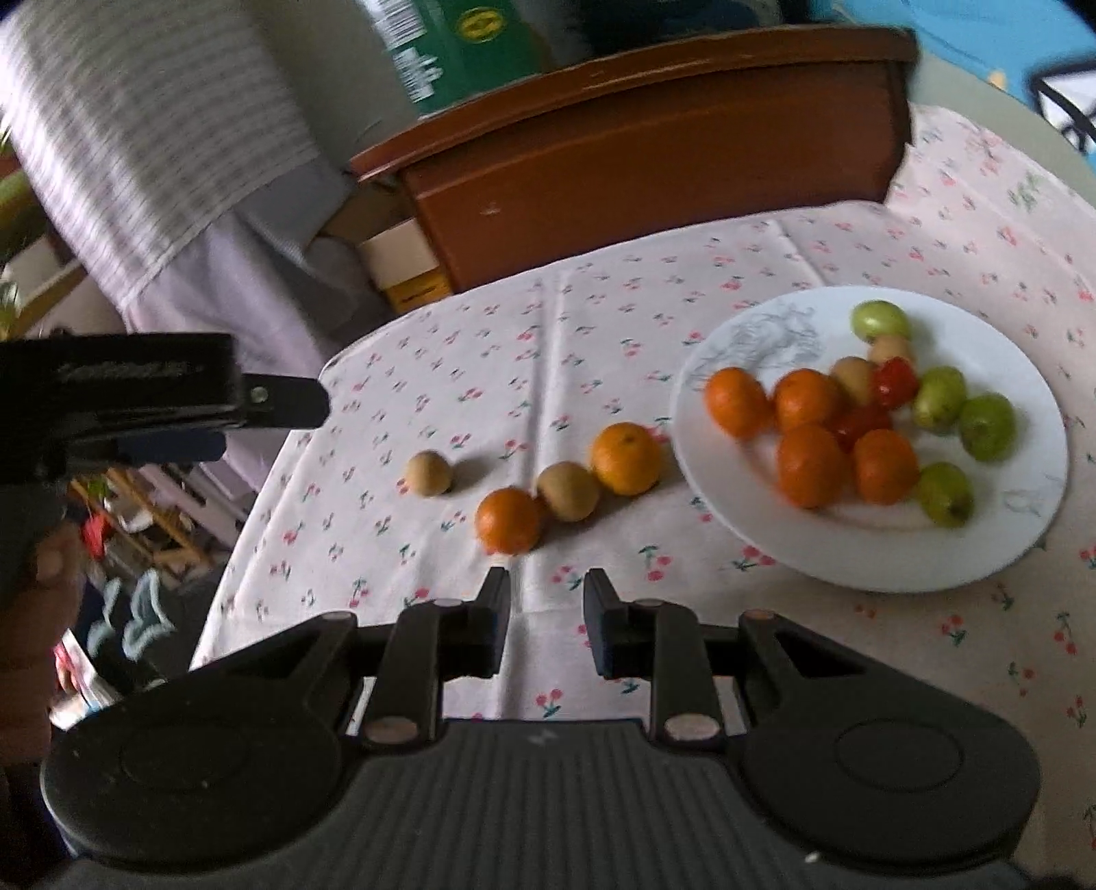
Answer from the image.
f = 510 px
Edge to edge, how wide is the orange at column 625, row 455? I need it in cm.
Something like 3.4 cm.
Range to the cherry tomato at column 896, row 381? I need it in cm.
Around 18.1 cm.
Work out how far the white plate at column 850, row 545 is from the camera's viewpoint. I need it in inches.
It's 6.5 in away.
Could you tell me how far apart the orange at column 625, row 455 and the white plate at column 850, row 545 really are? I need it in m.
0.104 m or so.
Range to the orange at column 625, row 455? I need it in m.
I'd say 0.223 m.
